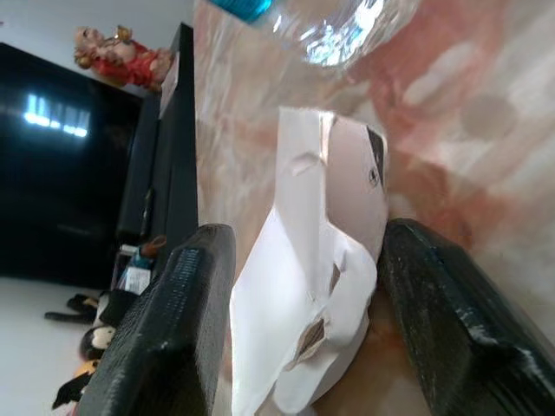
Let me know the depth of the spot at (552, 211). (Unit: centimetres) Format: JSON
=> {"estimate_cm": 7.6}
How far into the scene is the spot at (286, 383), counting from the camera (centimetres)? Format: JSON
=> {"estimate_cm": 9.8}
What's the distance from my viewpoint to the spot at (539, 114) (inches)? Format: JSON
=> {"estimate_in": 3.3}
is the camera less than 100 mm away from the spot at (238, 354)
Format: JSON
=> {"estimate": false}
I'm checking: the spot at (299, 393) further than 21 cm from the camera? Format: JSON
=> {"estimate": false}
